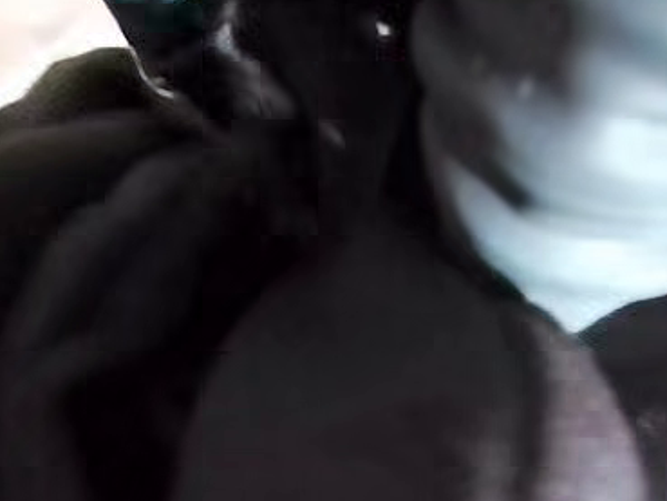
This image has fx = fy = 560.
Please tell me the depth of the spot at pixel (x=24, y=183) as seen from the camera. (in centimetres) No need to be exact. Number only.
8
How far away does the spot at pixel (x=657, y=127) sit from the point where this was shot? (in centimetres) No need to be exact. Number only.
6
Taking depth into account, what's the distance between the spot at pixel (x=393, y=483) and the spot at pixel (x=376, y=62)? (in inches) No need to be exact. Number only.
2
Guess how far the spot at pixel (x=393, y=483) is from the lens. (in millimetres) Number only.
53
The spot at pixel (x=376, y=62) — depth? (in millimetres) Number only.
76
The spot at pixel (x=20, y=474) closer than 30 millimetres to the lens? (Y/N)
N
